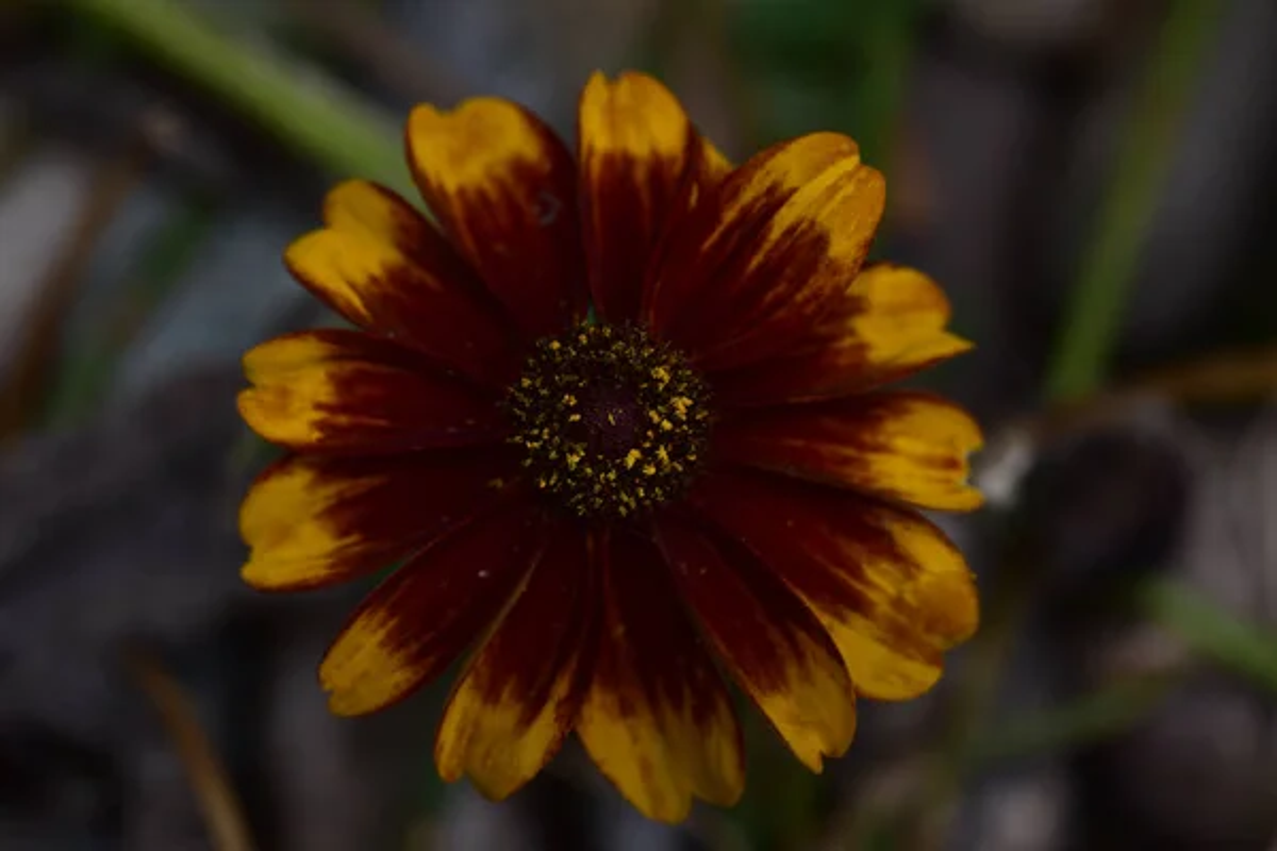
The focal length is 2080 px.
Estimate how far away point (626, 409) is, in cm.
13.6
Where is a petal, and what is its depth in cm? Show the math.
Pixel: (656, 692)
Edges: (618, 532), (686, 815)
Size in pixels = sqrt((686 - 618)^2 + (815 - 532)^2) = 291 px
Physical size: about 1.9 cm
Distance from the camera = focal length * physical size / size in pixels = 2080 * 1.9 / 291 = 13.6 cm
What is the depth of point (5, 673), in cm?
17.1
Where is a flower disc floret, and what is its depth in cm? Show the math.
Pixel: (609, 420)
Edges: (524, 373), (697, 466)
Size in pixels = sqrt((697 - 524)^2 + (466 - 373)^2) = 196 px
Physical size: about 1.3 cm
Distance from the camera = focal length * physical size / size in pixels = 2080 * 1.3 / 196 = 13.8 cm
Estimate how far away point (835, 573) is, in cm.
13.3
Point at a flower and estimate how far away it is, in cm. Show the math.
Pixel: (616, 445)
Edges: (290, 247), (954, 643)
Size in pixels = sqrt((954 - 290)^2 + (643 - 247)^2) = 773 px
Physical size: about 5.0 cm
Distance from the camera = focal length * physical size / size in pixels = 2080 * 5.0 / 773 = 13.5 cm
